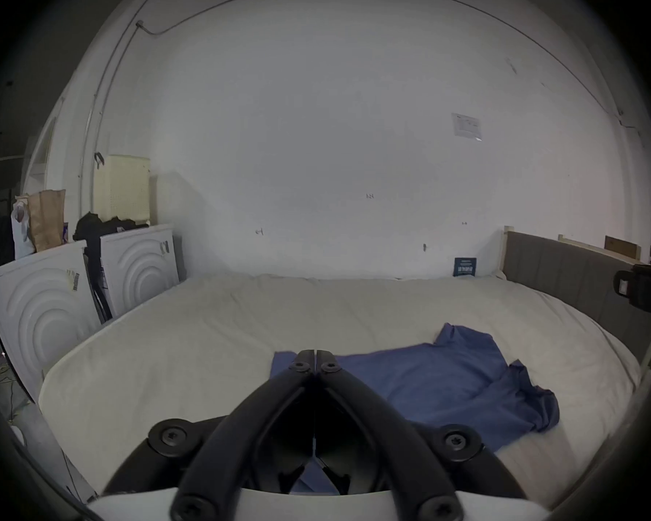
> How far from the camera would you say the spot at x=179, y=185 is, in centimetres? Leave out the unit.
114.9
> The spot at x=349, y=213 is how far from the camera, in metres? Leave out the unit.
1.122
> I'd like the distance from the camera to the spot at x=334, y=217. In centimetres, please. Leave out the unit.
113.3
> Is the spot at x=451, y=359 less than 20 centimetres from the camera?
no
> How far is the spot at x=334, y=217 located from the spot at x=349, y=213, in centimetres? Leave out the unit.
8.4
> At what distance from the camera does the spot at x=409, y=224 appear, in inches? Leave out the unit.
43.8
